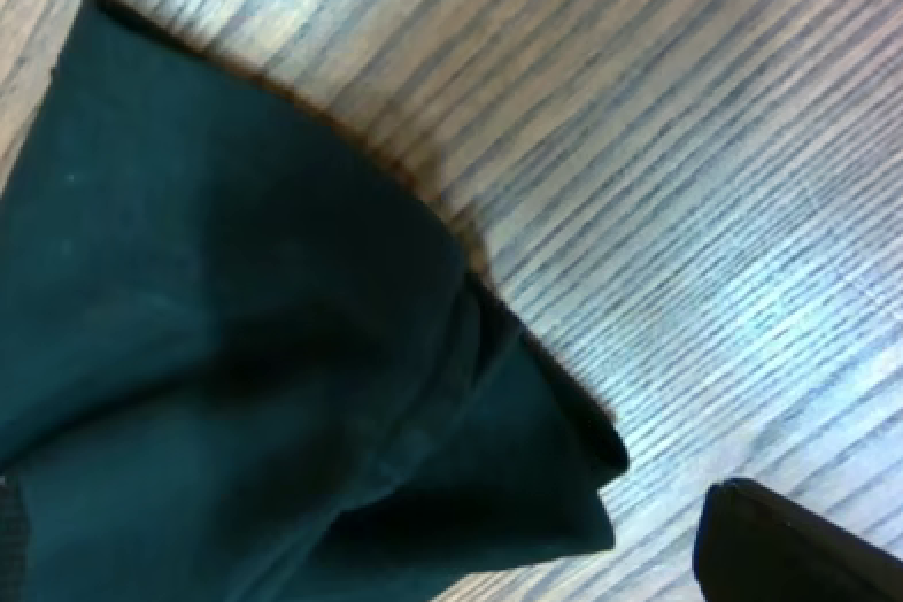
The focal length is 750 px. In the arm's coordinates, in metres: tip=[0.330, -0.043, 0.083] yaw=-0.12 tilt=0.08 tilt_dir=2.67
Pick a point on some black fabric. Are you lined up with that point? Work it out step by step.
Black fabric: at (283, 426)
Where the gripper would land: (391, 250)
Offset right in the picture ≈ -0.027 m
Offset up in the picture ≈ -0.048 m
Picture right, in the arm's axes = (cos(yaw), sin(yaw)) = (cos(-0.12), sin(-0.12)) = (0.993, -0.120)
Picture up, in the arm's axes = (-sin(yaw), cos(yaw)) = (0.120, 0.993)
Move = offset right × picture right + offset up × picture up = -0.027 × (0.993, -0.120) + (-0.048) × (0.120, 0.993) = (-0.033, -0.044) m
Goal = tip + move = (0.330, -0.043) + (-0.033, -0.044) = (0.297, -0.087) m
Length of the move = √((-0.033)² + (-0.044)²) = 0.055 m
Lined up (within 0.02 m)? 0.055 ≥ 0.02, so no
